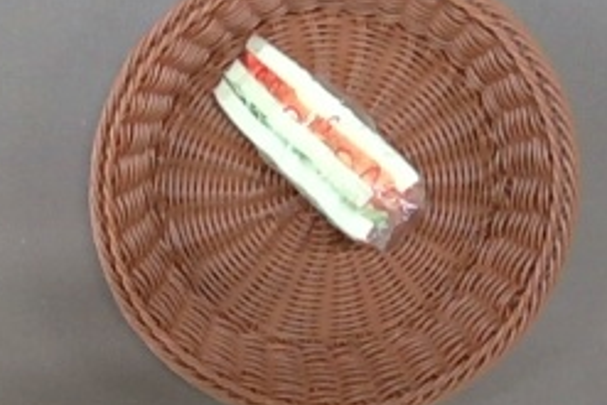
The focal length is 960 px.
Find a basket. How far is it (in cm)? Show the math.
Location: (249, 327)
Endpoints: (92, 182), (578, 182)
Size in the image = 578 - 92 = 486 px
Physical size ~ 28.9 cm
Depth = focal length * physical size / size in the image = 960 * 28.9 / 486 = 57.1 cm
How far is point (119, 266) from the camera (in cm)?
58.7
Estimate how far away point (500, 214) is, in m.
0.605
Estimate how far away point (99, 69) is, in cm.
61.8
